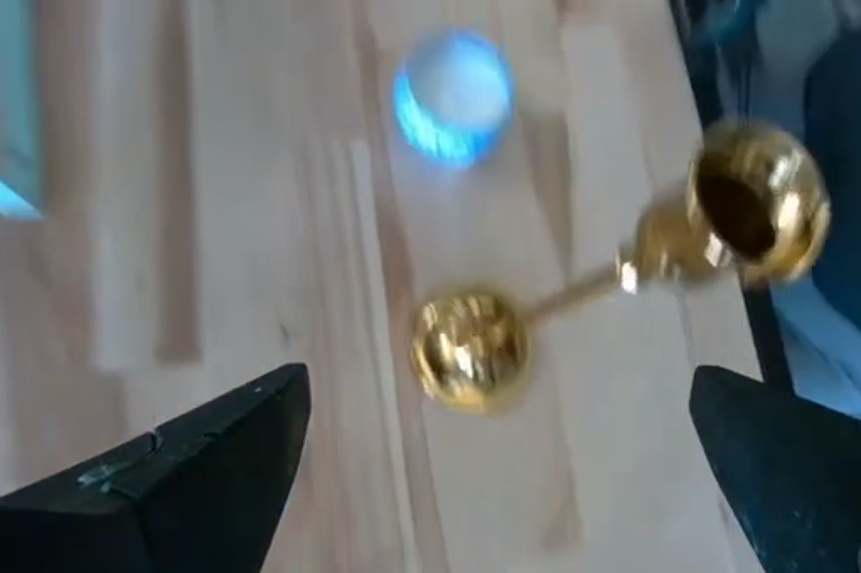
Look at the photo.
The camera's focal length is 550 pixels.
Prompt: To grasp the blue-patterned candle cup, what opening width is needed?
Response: about 62 mm

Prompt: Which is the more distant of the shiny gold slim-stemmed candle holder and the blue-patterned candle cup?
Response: the blue-patterned candle cup

